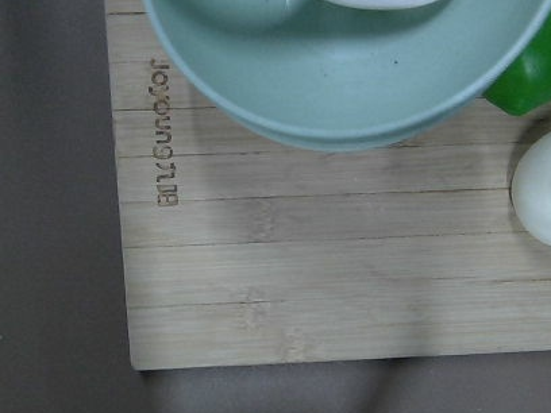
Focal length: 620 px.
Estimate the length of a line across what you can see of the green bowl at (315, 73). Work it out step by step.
Actual size: about 11.9 cm
Edges: (151, 20), (543, 20)
Size in the image = 543 - 151 = 392 px
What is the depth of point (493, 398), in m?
0.33
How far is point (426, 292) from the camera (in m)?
0.32
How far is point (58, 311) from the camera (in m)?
0.32
